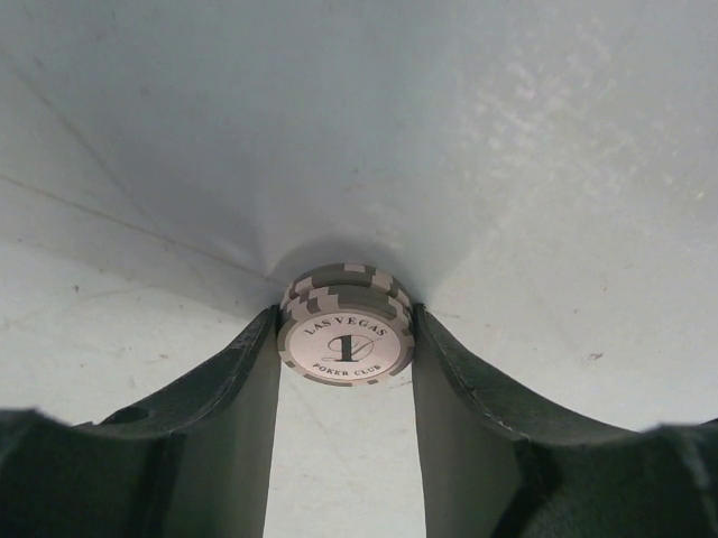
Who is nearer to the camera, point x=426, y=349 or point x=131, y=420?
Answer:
Looks like point x=131, y=420.
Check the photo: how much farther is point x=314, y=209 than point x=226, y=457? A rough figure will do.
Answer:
Point x=314, y=209 is farther by 2 in.
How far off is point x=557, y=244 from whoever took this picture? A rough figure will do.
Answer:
Maybe 5 in.
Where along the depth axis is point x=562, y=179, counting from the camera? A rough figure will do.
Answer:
It's 5 in away.
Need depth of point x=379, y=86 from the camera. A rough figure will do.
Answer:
Depth: 4 in.
